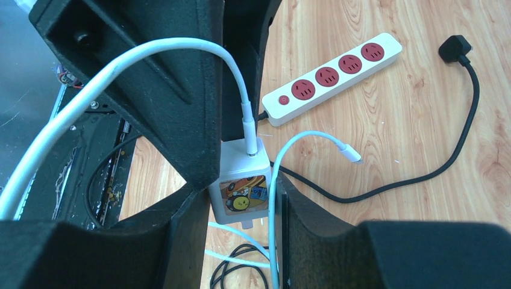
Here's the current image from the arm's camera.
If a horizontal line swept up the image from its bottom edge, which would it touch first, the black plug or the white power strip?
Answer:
The white power strip
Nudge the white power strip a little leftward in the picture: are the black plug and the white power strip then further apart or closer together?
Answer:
Further apart
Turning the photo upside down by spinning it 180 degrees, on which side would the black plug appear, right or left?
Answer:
Left
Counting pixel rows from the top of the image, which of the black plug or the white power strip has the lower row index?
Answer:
The black plug
